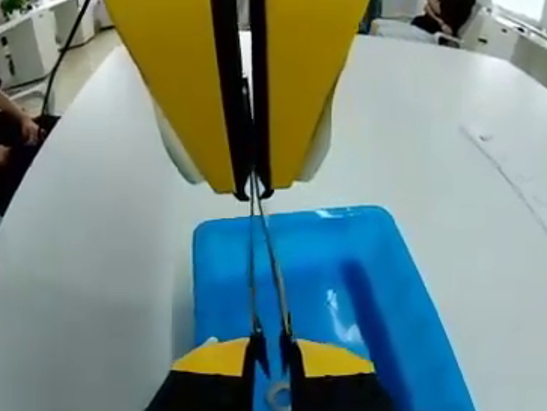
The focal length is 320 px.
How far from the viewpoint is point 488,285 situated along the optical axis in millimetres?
213

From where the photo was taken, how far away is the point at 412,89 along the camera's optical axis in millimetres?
472

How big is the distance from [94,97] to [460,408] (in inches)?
21.91

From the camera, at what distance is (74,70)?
2.590 m

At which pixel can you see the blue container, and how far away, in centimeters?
(395,283), 17.8 centimeters

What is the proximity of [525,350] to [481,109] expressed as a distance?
0.430 m

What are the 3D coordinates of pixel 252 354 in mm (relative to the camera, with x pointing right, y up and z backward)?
(-7, -49, -97)

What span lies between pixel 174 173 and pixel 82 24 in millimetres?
4296

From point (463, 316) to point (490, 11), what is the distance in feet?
12.333

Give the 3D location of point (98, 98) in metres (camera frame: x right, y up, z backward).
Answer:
(-0.271, 0.164, -0.421)

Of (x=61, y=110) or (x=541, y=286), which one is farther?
(x=61, y=110)

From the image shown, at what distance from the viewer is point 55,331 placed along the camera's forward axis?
0.173m

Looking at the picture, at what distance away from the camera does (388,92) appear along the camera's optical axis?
45.1 centimetres

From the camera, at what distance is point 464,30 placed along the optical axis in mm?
1763

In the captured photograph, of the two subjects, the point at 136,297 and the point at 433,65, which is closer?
the point at 136,297

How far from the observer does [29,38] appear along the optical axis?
2191 mm

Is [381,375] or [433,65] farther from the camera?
[433,65]

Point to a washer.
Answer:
(279, 396)

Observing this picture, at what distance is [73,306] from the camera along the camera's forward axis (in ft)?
0.623

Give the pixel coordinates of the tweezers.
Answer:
(255,259)
